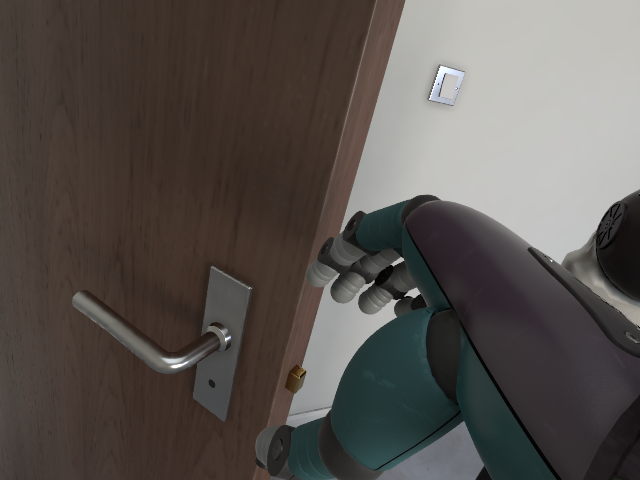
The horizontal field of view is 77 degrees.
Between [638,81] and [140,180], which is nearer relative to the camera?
[140,180]

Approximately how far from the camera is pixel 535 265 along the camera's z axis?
97mm

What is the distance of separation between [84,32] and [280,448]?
361 millimetres

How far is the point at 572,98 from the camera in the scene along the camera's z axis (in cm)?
123.0

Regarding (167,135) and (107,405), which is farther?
(107,405)

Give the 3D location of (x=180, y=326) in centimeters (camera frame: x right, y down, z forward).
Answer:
(-12.9, 8.0, 37.5)

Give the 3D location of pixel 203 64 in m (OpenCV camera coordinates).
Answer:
(-0.081, -0.122, 0.282)

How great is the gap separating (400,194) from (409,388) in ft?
3.52

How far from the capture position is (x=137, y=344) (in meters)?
0.30

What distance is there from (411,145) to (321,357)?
732mm

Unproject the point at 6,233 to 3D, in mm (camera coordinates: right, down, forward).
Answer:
(-394, -8, 507)

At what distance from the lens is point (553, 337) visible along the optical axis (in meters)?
0.08

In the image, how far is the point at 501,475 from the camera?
74 millimetres

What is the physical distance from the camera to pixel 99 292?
0.43m

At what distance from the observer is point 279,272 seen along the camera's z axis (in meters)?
0.30

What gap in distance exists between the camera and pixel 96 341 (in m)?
0.46

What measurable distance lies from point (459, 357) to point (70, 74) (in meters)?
0.41

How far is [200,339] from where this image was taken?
0.32 meters

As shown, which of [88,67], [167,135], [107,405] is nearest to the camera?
[167,135]

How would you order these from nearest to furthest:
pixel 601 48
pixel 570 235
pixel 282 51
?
pixel 282 51, pixel 601 48, pixel 570 235

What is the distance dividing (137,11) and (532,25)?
1.08 metres

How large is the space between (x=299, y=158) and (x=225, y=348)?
173 millimetres

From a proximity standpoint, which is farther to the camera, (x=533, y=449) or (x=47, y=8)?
(x=47, y=8)
